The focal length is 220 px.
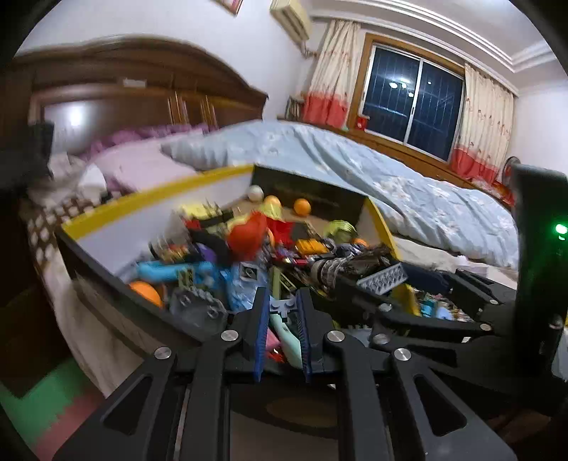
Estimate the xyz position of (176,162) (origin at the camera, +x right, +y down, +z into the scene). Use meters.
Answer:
(-0.359, -0.253, 0.631)

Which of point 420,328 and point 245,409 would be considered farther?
point 245,409

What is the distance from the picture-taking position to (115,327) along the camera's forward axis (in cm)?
13.5

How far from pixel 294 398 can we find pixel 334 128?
2.580m

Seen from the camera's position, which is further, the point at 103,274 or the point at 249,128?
the point at 249,128

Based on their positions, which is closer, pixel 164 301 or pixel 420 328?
pixel 420 328

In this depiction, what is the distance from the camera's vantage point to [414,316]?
0.093 m

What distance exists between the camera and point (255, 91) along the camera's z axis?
1.551 meters

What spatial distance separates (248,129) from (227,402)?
1.021 metres

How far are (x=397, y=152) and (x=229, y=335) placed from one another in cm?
259.4

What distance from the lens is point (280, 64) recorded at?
5.841 ft

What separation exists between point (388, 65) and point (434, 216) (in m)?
2.780

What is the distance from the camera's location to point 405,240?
21.34 inches

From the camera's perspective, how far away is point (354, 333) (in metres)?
0.152

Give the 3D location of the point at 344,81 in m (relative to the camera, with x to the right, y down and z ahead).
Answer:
(0.710, -1.852, 2.023)

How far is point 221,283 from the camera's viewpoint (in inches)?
6.86

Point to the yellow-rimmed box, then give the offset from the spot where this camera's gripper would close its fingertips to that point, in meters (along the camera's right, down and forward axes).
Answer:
[160,191], offset (-0.175, -0.102, 0.139)

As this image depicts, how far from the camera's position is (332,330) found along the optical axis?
0.081 meters
